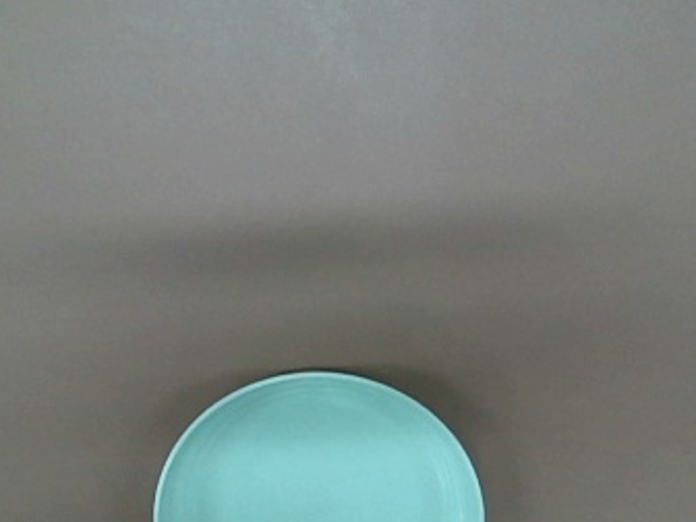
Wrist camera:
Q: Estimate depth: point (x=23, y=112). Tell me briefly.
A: About 448 mm from the camera.
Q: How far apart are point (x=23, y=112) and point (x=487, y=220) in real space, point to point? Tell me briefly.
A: Somewhere around 267 mm.
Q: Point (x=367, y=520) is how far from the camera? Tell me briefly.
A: 493 mm from the camera.
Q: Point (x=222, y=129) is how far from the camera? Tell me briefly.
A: It's 452 mm away.
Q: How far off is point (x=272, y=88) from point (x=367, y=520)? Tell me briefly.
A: Looks like 267 mm.
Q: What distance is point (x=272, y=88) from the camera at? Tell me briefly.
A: 448 mm from the camera.
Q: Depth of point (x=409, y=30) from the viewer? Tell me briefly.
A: 444 mm, roughly.
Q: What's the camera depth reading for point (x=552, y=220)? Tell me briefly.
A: Maybe 465 mm.
